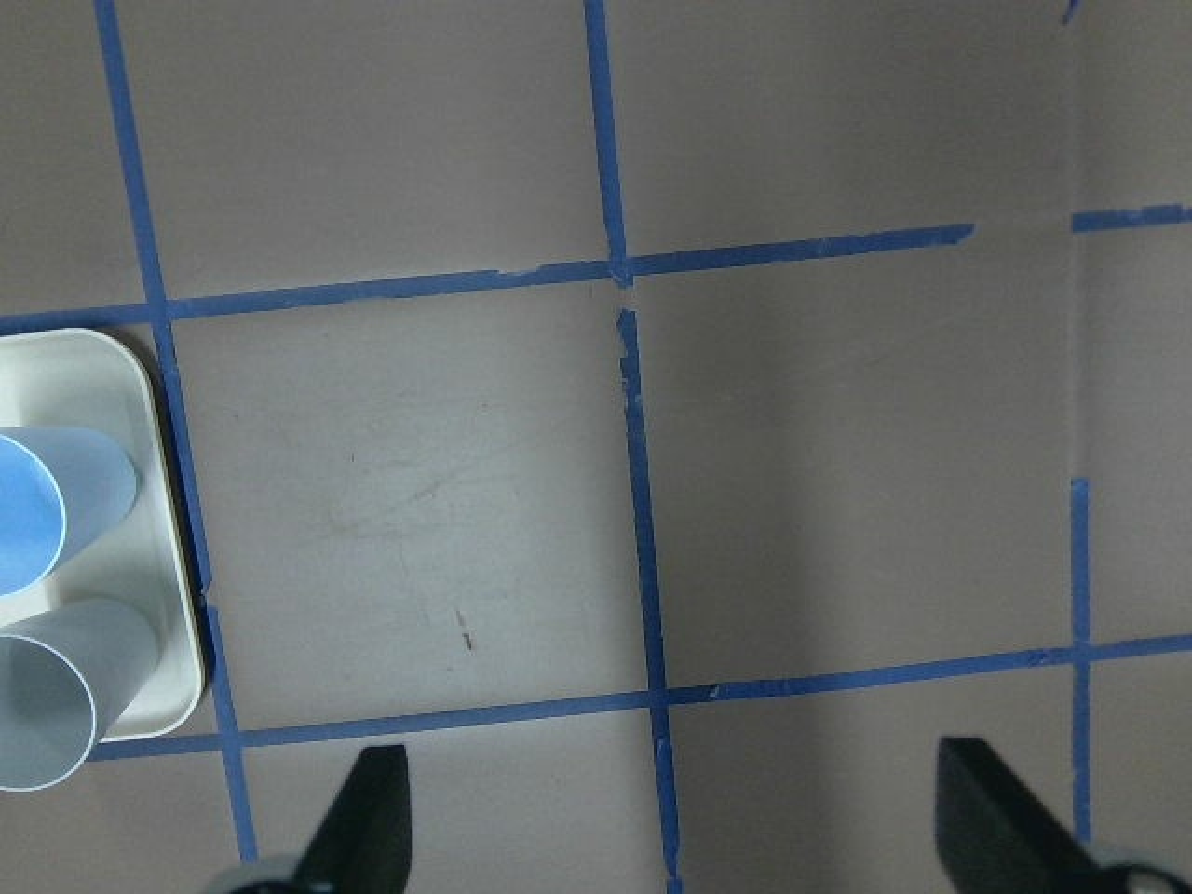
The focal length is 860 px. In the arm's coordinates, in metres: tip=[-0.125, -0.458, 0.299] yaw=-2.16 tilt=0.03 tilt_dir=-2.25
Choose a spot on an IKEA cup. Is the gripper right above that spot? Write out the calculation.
IKEA cup: at (77, 662)
Where the gripper would land: (609, 490)
Offset right in the picture ≈ -0.246 m
Offset up in the picture ≈ -0.060 m
Picture right, in the arm's axes = (cos(yaw), sin(yaw)) = (cos(-2.16), sin(-2.16)) = (-0.556, -0.831)
Picture up, in the arm's axes = (-sin(yaw), cos(yaw)) = (0.831, -0.556)
Move = offset right × picture right + offset up × picture up = -0.246 × (-0.556, -0.831) + (-0.060) × (0.831, -0.556) = (0.087, 0.238) m
Target = tip + move = (-0.125, -0.458) + (0.087, 0.238) = (-0.038, -0.220) m
Distance to move = √(0.087² + 0.238²) = 0.253 m
Lined up (within 0.02 m)? 0.253 ≥ 0.02, so no
